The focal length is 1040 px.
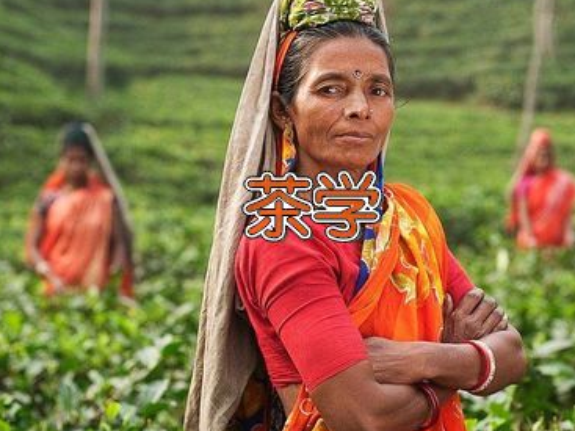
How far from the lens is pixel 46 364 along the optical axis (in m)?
3.40

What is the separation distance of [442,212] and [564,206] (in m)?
3.02

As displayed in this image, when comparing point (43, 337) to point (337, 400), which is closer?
point (337, 400)

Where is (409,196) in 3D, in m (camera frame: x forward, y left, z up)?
(1.84, -0.22, 0.03)

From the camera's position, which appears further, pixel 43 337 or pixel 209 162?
pixel 209 162

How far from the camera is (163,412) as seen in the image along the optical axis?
8.62 feet

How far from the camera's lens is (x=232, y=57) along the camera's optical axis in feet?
94.2

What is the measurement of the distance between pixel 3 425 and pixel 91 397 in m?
0.46

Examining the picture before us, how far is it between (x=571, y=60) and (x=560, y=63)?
0.47m

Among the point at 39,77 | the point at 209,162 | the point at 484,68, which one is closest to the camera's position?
the point at 209,162

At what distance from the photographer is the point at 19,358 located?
3721mm

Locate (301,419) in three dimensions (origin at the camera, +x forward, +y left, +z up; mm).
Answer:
(1655, -22, -323)

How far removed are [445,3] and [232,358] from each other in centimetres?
3123

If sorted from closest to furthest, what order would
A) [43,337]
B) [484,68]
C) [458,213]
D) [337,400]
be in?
[337,400]
[43,337]
[458,213]
[484,68]

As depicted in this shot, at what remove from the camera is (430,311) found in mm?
1726

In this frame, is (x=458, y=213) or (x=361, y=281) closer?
(x=361, y=281)

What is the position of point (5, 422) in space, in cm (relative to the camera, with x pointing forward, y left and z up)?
(259, 69, -51)

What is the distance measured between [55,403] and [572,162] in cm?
1914

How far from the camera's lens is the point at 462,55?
29.1m

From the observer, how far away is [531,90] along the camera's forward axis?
57.5 ft

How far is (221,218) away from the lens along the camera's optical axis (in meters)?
1.81

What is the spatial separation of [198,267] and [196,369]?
6.53 meters

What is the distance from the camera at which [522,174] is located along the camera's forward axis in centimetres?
877
